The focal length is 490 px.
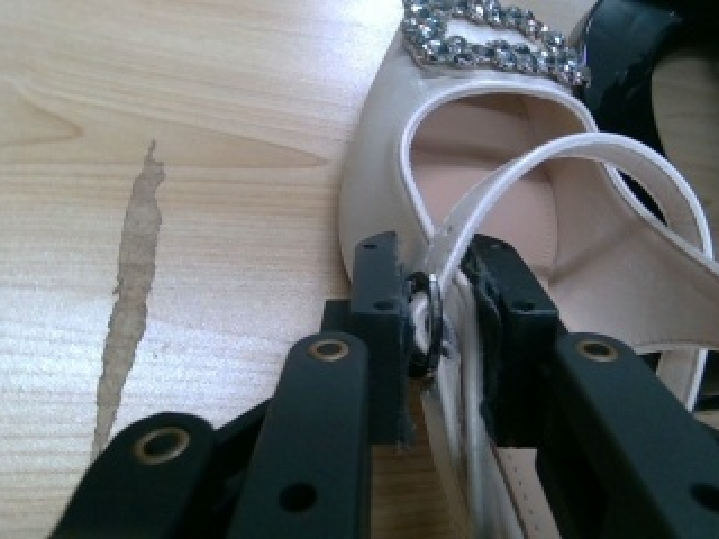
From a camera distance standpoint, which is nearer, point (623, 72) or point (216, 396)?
point (216, 396)

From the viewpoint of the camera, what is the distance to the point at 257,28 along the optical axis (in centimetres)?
17.7

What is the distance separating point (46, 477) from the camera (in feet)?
0.357

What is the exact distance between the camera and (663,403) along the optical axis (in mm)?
60

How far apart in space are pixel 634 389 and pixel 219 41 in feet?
0.544

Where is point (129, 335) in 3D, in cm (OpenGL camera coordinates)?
(-5.8, -1.7, -12.5)

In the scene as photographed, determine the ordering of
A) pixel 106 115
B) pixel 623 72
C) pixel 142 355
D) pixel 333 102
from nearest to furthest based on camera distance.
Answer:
pixel 142 355, pixel 106 115, pixel 333 102, pixel 623 72

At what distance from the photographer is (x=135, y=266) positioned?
0.132 metres

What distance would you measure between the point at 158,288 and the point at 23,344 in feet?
0.104

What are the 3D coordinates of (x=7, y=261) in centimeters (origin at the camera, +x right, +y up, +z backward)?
(-8.7, 0.2, -12.4)

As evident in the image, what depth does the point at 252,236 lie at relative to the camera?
145 mm

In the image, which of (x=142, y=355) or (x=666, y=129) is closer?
(x=142, y=355)

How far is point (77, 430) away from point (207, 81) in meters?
0.110

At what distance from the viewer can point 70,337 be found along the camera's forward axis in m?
0.121

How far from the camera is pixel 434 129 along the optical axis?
0.172 m

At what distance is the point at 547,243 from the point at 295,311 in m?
0.089

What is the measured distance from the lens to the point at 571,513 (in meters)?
0.067

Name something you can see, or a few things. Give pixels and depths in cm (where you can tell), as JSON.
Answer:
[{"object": "small metal strap buckle", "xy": [423, 322]}, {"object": "rhinestone buckle", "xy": [495, 30], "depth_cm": 14.9}]
